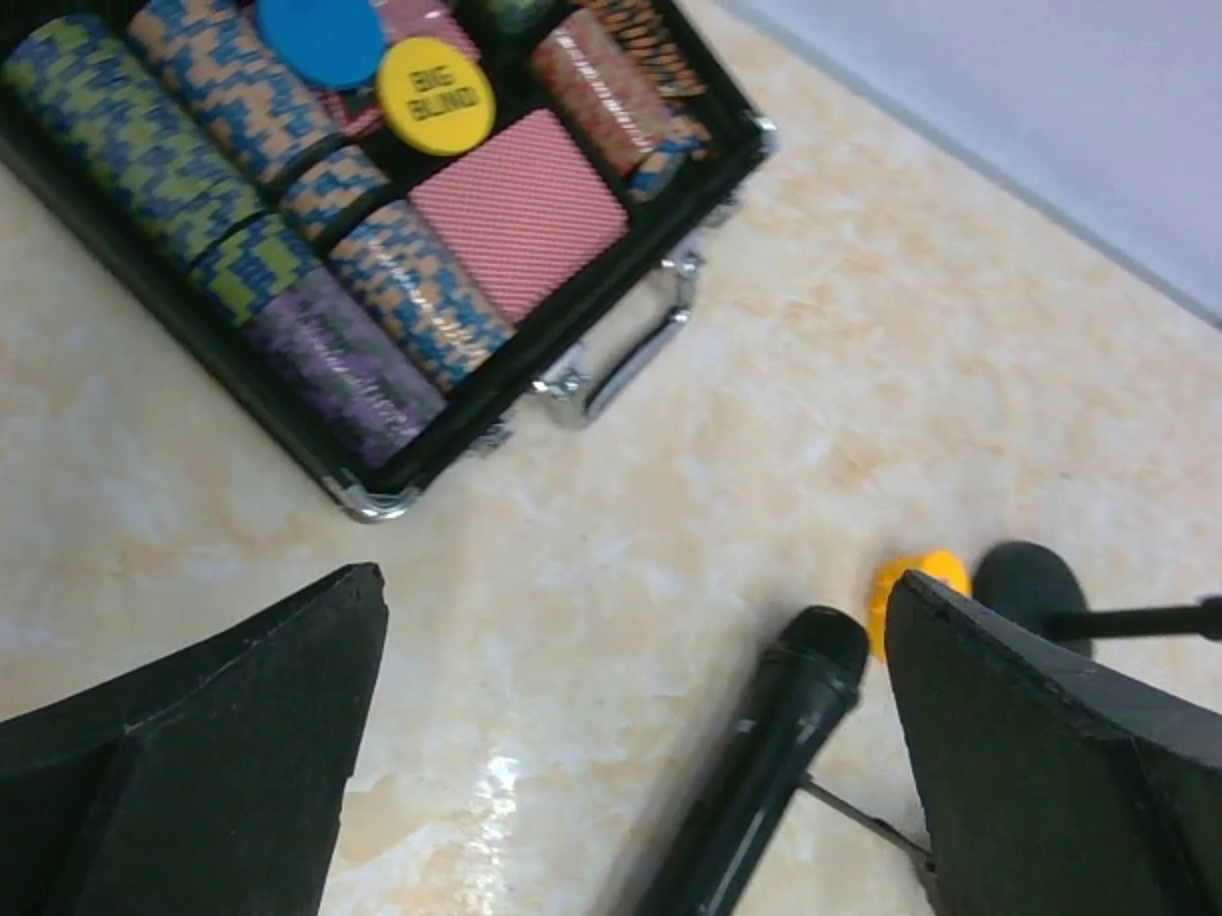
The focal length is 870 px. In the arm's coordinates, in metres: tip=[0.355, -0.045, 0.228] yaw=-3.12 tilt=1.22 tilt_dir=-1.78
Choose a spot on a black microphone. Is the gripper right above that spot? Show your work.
Black microphone: pixel (803, 691)
Going straight down, the gripper lands at: (331, 667)
Gap right in the image: about 0.197 m
Gap up in the image: about -0.005 m
Image right, in the arm's axes = (cos(yaw), sin(yaw)) = (cos(-3.12), sin(-3.12)) = (-1.000, -0.022)
Image up, in the arm's axes = (-sin(yaw), cos(yaw)) = (0.022, -1.000)
Move = gap right * image right + gap up * image up = 0.197 * (-1.000, -0.022) + (-0.005) * (0.022, -1.000) = (-0.197, 0.001) m
Target = tip + move = (0.355, -0.045) + (-0.197, 0.001) = (0.158, -0.044) m
Distance to move = sqrt((-0.197)^2 + 0.001^2) = 0.197 m
Lined up (within 0.02 m)? 0.197 >= 0.02, so no
